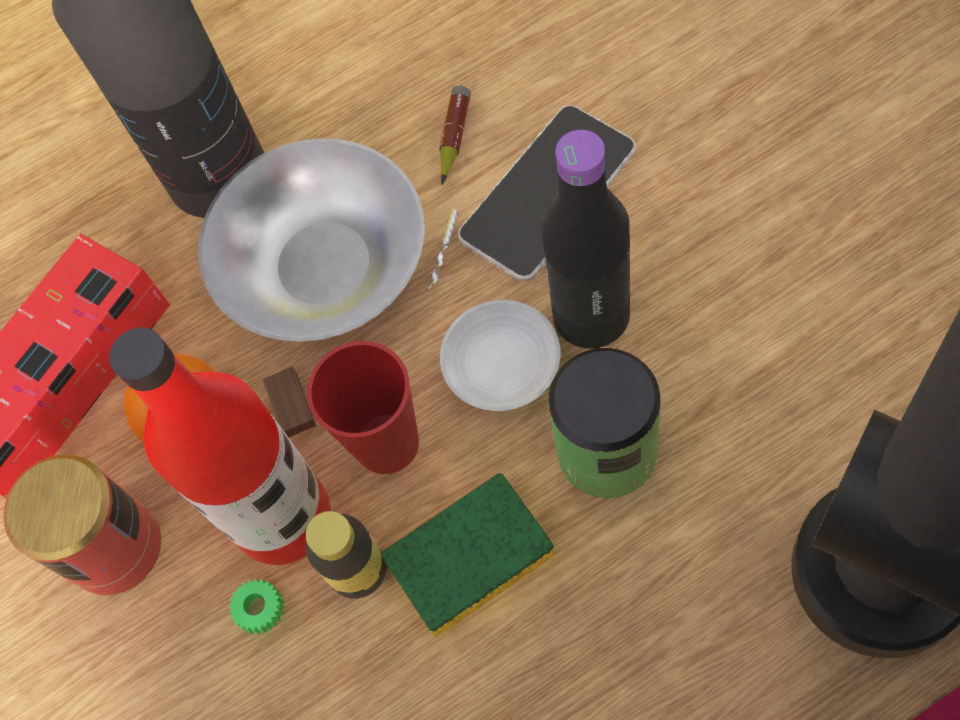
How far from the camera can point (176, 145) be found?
954mm

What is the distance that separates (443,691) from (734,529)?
0.235 m

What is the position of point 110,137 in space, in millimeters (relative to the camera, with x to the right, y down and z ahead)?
(-322, -194, 1098)

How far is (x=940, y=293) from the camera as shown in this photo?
95.5cm

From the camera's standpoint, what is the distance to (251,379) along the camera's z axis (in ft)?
3.248

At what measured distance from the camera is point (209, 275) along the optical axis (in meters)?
0.982

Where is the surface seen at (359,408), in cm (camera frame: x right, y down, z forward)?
(-9.0, 3.6, 93.9)

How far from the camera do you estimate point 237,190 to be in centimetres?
101.5

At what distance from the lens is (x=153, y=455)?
2.481 feet

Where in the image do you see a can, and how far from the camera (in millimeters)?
(605, 421), 827 millimeters

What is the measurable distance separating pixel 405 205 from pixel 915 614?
1.582ft

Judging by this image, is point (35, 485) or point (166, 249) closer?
point (35, 485)

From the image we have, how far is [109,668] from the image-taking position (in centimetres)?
91.0

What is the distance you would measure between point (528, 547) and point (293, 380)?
22.8 cm

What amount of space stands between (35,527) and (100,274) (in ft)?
0.715

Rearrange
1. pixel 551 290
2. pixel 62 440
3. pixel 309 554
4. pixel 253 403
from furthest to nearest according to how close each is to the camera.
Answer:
pixel 62 440, pixel 551 290, pixel 309 554, pixel 253 403

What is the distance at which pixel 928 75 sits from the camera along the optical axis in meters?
1.032

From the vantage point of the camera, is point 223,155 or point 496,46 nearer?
point 223,155
